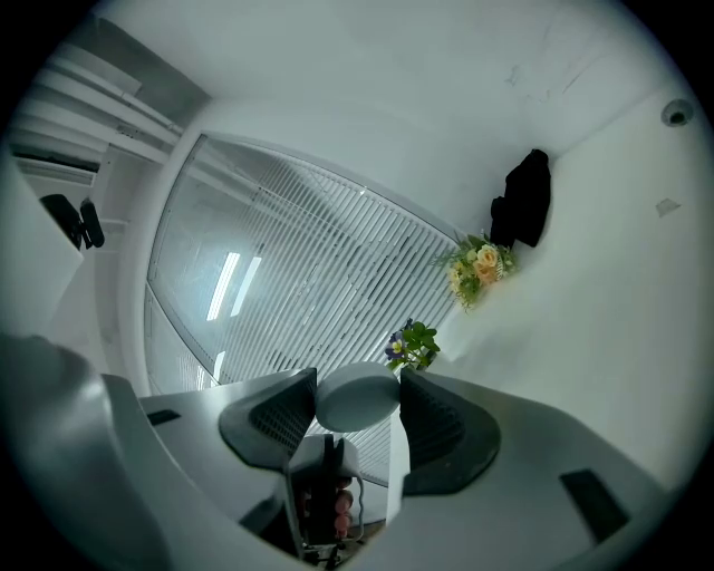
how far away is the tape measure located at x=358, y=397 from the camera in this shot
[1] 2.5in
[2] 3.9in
[1]
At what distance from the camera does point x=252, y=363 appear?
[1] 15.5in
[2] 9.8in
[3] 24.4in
[3]
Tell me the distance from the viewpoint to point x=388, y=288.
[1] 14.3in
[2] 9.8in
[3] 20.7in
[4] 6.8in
[3]
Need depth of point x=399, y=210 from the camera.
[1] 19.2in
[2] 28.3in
[1]
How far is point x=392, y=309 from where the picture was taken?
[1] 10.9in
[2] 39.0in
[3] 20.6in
[3]
